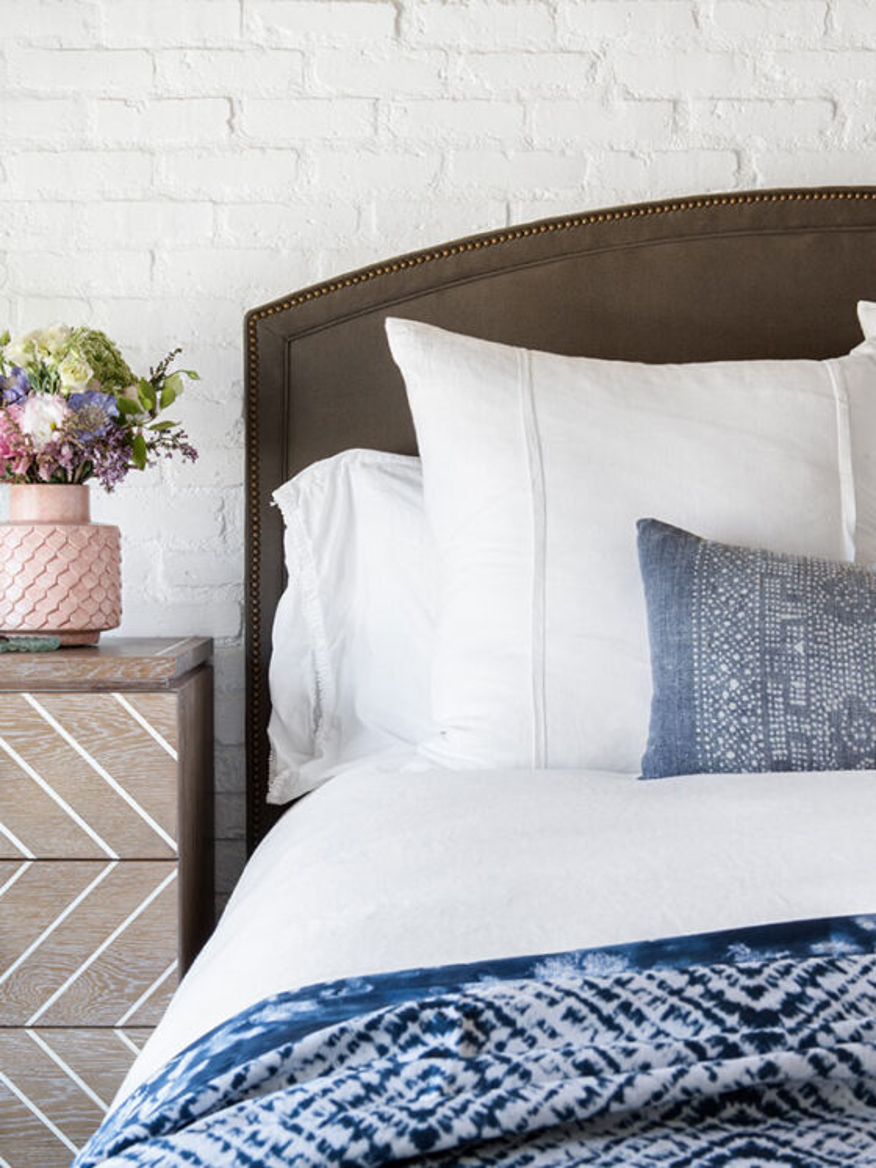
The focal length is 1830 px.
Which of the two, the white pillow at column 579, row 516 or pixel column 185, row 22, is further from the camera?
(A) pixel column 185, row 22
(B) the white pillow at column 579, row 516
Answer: A
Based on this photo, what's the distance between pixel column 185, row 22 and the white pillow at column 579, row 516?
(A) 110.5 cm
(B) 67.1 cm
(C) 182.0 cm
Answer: A
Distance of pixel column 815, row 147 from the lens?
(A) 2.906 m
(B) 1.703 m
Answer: A
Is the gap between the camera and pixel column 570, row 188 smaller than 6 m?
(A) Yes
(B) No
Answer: A
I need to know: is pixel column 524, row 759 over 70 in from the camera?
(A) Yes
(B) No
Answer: A
